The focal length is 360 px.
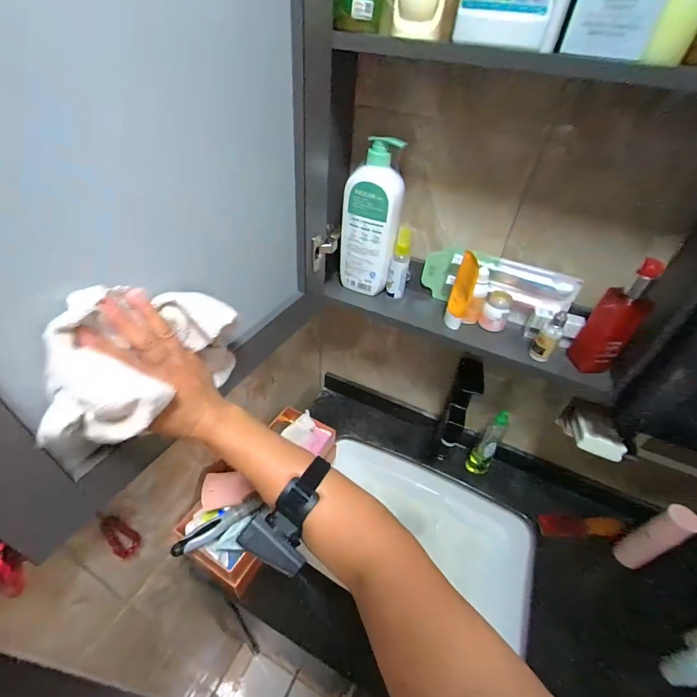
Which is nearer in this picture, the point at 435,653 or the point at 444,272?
the point at 435,653

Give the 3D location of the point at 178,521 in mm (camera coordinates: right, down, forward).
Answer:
(-282, 286, 594)

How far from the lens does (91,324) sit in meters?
0.29

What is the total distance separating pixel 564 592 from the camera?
706 millimetres

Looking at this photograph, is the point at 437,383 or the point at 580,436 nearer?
the point at 580,436

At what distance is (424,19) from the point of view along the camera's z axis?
39.9 centimetres

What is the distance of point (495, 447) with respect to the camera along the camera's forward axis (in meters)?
0.75

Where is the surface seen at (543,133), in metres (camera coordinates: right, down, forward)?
(0.274, -0.302, 0.505)

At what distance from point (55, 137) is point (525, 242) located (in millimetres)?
606

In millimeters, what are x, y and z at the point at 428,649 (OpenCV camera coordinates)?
(63, 235, 280)

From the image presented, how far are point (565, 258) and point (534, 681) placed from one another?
1.839 feet

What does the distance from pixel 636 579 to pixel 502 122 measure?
75.8 centimetres

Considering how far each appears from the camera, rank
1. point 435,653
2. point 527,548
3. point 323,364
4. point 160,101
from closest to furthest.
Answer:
1. point 435,653
2. point 160,101
3. point 527,548
4. point 323,364

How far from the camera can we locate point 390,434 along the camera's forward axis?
932mm

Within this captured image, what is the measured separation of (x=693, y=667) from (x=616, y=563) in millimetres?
148

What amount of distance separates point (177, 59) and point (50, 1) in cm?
10.3

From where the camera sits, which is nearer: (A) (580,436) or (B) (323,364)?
(A) (580,436)

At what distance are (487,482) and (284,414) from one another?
481 mm

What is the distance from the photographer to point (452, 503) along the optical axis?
814mm

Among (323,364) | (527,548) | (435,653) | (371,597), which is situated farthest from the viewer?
(323,364)

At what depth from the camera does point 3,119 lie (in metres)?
0.32

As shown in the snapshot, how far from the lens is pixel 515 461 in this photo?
79.5cm

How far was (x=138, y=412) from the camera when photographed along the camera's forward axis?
1.003 ft
